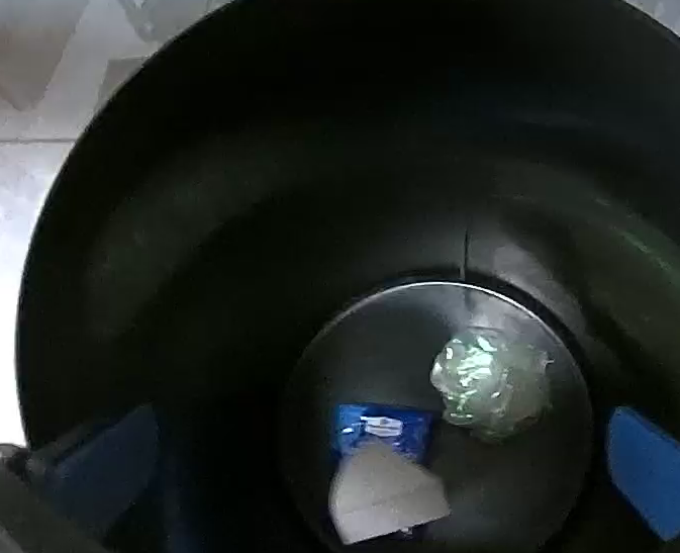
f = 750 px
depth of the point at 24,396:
18.7 cm
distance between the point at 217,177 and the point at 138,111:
5.1 cm
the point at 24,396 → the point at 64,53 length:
47.4 cm
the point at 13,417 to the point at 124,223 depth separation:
24.6 cm
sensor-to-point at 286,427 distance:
44.1 cm
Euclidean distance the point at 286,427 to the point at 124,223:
23.2 cm
